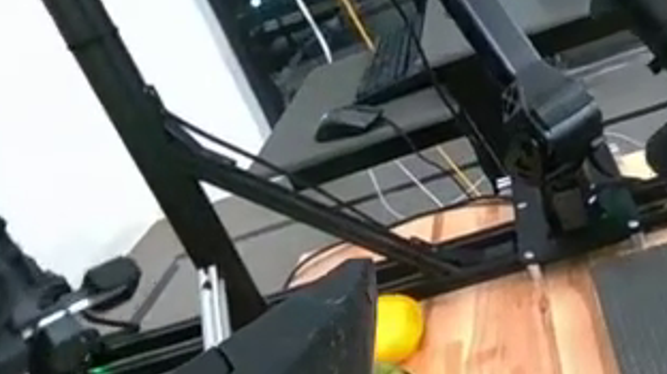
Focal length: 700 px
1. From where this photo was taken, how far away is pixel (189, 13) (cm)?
381.6
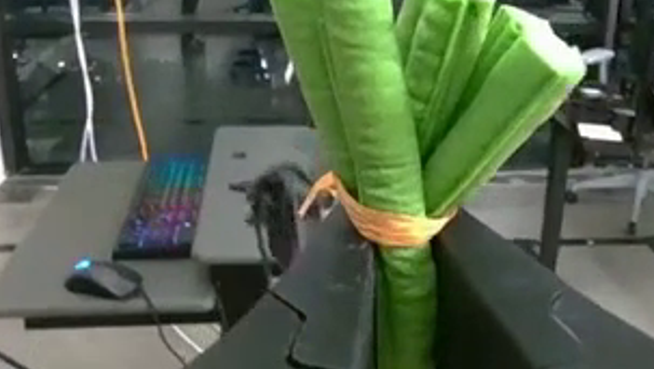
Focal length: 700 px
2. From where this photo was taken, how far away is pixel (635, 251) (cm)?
323.4
